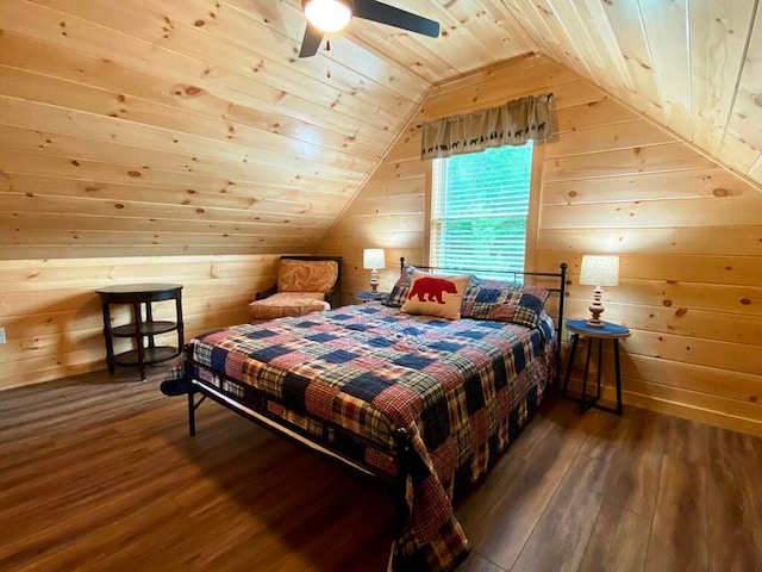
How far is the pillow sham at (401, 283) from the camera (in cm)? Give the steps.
Endpoints: (414, 267), (389, 307)
Real span ≈ 40.7 cm
Span in the image = √((414 - 389)² + (307 - 267)²) = 47 px
Focal length ≈ 370 px
Distance = focal length × real span / span in the image = 370 × 40.7 / 47 = 320.4 cm
